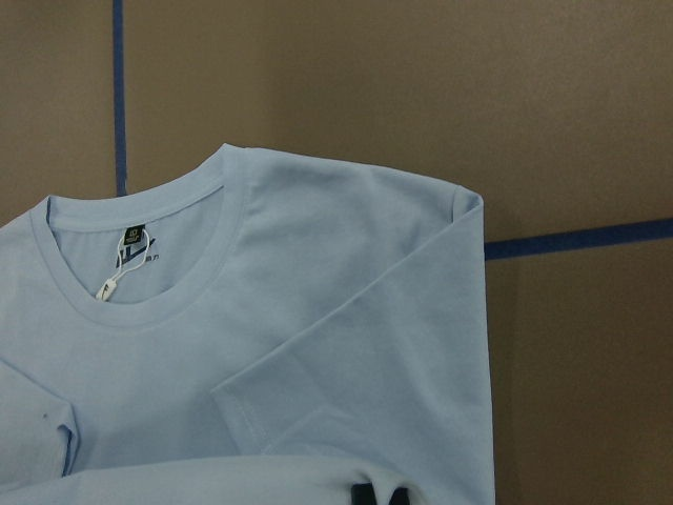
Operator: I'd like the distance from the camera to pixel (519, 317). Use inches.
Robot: 10.5in.
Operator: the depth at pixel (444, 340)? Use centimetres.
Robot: 27.6cm.
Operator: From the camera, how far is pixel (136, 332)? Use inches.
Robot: 13.5in.
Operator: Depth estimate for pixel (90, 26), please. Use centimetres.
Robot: 40.1cm.
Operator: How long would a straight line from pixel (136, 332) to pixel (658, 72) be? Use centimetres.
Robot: 36.0cm.
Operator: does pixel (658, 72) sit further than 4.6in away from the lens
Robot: Yep.
